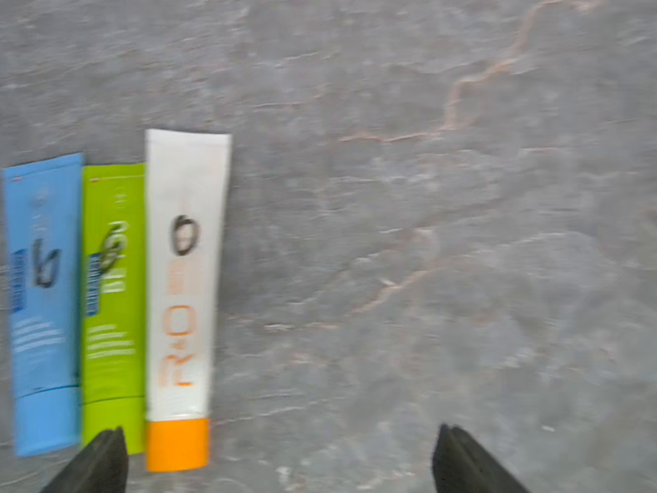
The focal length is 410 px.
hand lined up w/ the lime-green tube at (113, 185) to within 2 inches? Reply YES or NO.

NO

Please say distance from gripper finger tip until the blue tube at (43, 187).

8.3 inches

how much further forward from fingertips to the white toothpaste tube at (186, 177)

6.4 inches

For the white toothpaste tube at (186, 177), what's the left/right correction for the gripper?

Left 2.1 inches

